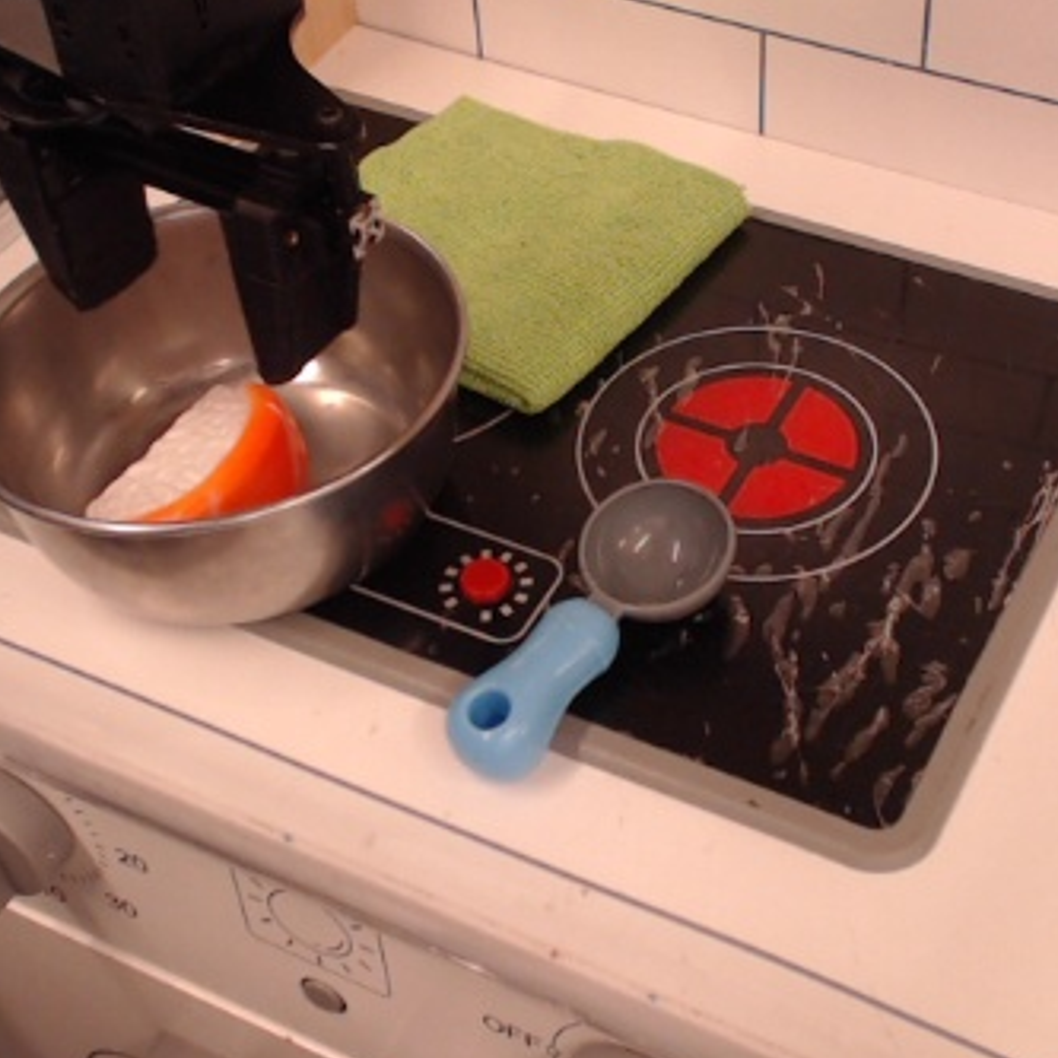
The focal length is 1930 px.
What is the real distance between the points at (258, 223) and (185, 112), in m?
0.025
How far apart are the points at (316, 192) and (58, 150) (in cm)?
6.7
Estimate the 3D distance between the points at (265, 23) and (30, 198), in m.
0.067
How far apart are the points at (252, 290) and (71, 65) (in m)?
0.056
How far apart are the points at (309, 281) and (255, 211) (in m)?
0.033
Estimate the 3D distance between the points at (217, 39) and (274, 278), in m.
0.048
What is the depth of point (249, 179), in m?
0.391
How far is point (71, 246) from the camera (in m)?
0.426
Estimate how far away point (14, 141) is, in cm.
40.5
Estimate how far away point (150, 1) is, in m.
0.364
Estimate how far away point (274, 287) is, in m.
0.391
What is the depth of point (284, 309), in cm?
39.5
